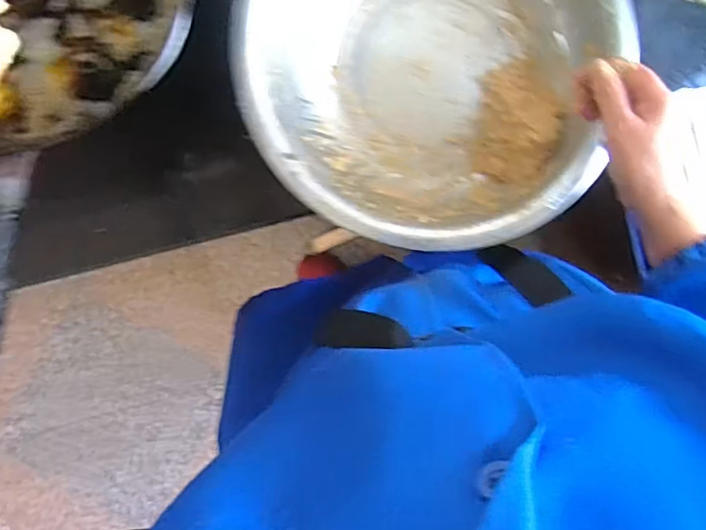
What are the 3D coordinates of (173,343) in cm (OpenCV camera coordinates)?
(-40.7, 17.5, 145.3)

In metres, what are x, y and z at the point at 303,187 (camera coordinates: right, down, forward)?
(-0.042, -0.074, 0.538)

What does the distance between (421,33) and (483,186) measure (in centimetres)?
18.4

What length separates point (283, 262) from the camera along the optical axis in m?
1.40

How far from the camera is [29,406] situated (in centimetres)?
152.1

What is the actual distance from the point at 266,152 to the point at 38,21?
215mm

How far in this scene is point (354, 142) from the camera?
24.42 inches

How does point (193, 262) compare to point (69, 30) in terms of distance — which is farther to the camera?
point (193, 262)

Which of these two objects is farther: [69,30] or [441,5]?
[441,5]

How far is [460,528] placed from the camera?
19.1cm

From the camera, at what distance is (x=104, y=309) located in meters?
1.47

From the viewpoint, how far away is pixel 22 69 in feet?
1.71

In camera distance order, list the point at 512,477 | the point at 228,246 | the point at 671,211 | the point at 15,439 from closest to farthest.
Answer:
the point at 512,477 → the point at 671,211 → the point at 228,246 → the point at 15,439

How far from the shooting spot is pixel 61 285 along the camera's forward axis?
1.48 meters

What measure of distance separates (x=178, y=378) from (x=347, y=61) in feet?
3.43

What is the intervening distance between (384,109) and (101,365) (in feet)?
3.71

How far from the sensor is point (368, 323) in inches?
18.06

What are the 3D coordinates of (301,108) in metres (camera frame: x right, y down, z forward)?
(-0.051, -0.166, 0.598)

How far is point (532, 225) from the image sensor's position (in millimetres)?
520

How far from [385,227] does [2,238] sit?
0.998 feet

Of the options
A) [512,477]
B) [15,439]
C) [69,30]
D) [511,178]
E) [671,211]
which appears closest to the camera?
[512,477]

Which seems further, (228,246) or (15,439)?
(15,439)

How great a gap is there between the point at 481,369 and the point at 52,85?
0.46 meters
